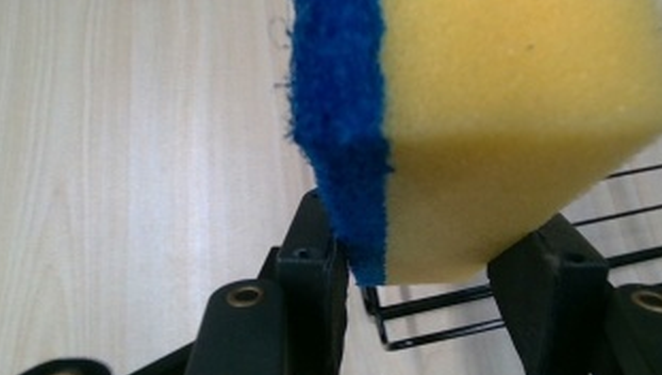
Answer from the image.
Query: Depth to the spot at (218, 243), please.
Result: 23.8 cm.
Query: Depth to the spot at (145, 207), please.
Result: 24.9 cm.
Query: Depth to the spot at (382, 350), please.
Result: 21.2 cm.
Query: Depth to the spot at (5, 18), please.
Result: 30.3 cm.
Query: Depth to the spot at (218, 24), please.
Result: 28.8 cm.
